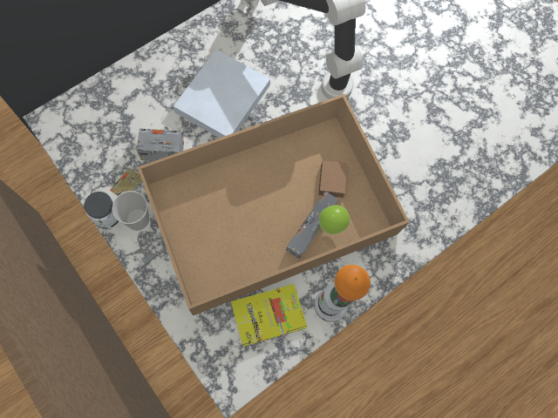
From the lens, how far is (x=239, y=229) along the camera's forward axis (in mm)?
1500

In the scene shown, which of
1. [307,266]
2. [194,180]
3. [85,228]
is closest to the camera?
[307,266]

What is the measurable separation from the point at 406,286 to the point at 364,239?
0.801 metres

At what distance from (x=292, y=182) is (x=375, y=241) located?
0.932 feet

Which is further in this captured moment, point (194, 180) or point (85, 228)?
point (85, 228)

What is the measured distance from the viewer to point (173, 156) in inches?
56.34

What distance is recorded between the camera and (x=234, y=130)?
155.3cm

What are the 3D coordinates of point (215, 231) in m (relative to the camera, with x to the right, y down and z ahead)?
(-0.174, 0.061, 1.494)

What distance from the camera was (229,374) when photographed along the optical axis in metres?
1.380

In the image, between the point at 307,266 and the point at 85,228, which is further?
the point at 85,228

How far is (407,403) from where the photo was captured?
1.975 metres

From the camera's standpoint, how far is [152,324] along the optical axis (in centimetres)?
200.8

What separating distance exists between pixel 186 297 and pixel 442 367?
45.06 inches

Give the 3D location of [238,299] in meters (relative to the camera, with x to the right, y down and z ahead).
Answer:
(-0.108, 0.240, 1.442)

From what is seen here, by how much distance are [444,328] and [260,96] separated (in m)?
1.128

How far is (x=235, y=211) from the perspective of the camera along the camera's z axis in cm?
151.6

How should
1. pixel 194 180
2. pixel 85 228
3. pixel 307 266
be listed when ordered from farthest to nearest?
pixel 85 228 > pixel 194 180 > pixel 307 266

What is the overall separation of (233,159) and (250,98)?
0.188 m

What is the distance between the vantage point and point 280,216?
59.78 inches

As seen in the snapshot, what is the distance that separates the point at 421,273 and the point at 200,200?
1.020m

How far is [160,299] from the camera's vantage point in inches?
56.29

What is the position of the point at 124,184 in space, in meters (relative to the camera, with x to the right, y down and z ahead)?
(-0.438, -0.070, 1.524)
